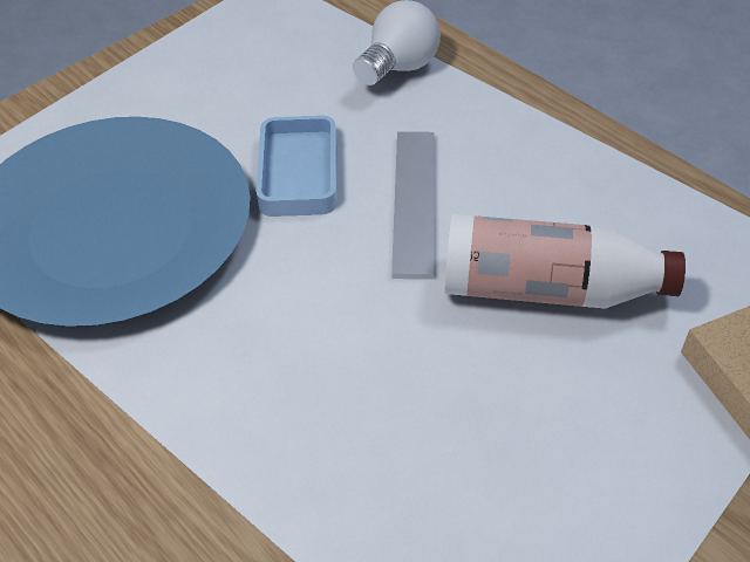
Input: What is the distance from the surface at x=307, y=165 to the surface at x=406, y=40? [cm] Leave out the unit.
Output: 13.7
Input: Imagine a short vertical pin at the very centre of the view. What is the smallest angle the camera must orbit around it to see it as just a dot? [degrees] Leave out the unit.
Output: 40
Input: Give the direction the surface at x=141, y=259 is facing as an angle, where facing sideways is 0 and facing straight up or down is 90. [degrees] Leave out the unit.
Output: 90
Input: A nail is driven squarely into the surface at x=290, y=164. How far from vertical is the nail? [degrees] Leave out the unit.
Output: 0
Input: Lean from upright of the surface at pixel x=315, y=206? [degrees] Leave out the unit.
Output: 0
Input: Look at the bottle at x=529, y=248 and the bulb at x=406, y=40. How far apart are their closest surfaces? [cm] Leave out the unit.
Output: 17.2
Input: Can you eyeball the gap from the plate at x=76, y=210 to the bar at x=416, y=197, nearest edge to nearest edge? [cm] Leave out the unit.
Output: 10.6
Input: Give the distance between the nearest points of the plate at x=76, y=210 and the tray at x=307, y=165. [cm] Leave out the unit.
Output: 0.6
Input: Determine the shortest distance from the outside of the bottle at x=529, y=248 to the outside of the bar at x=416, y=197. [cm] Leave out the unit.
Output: 0.9
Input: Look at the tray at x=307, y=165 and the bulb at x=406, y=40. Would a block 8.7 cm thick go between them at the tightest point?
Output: No
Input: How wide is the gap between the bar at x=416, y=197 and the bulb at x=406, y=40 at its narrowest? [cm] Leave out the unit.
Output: 4.7
